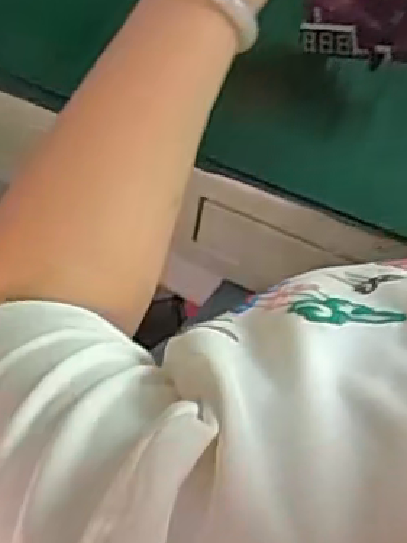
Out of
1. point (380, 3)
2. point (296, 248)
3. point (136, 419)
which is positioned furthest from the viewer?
point (296, 248)

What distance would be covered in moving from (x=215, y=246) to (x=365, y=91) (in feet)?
0.52

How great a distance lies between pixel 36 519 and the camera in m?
0.20

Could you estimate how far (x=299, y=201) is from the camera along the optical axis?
545 mm

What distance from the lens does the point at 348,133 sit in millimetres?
588

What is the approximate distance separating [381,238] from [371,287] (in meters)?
0.21

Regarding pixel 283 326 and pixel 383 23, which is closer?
pixel 283 326

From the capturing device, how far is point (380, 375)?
0.25 meters

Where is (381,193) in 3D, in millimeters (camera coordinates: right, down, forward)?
(120, -53, 571)

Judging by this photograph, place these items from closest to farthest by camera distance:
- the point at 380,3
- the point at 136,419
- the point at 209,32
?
the point at 136,419 < the point at 209,32 < the point at 380,3

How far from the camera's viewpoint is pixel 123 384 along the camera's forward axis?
0.26 meters

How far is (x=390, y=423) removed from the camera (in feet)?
0.73

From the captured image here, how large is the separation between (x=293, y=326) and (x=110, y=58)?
18.1 centimetres

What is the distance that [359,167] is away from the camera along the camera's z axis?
57.9 centimetres

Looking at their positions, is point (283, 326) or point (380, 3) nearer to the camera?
point (283, 326)

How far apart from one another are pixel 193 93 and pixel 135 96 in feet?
0.10

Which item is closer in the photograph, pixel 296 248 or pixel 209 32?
pixel 209 32

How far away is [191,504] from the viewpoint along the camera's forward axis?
6.98 inches

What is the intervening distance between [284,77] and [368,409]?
1.300ft

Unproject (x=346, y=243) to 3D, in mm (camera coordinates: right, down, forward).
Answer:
(95, -18, 558)

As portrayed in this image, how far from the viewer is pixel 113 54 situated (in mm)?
399

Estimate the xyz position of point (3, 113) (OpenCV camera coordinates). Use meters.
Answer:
(-0.140, -0.111, 0.573)

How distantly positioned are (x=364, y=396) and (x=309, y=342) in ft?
0.13
